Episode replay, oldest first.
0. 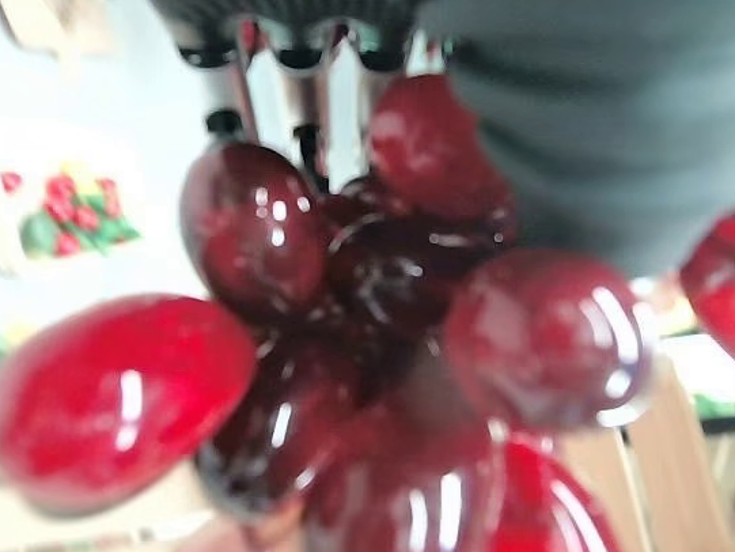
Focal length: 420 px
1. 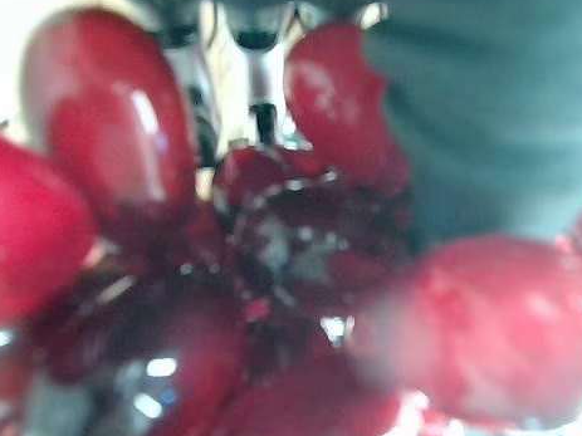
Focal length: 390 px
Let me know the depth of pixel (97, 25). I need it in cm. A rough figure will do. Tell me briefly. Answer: Depth: 8 centimetres.
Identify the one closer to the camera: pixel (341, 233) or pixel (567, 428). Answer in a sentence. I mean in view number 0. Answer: That would be pixel (567, 428).
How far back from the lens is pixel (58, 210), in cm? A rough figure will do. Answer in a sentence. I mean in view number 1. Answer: Pixel (58, 210) sits about 8 centimetres away.
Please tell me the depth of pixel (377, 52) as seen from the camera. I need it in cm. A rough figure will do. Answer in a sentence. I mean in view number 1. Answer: It's about 7 centimetres away.
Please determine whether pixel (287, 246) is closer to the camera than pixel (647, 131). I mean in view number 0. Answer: No
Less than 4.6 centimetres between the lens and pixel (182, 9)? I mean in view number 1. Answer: No
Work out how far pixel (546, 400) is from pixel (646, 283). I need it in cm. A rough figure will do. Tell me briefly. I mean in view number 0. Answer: 3 centimetres or so.
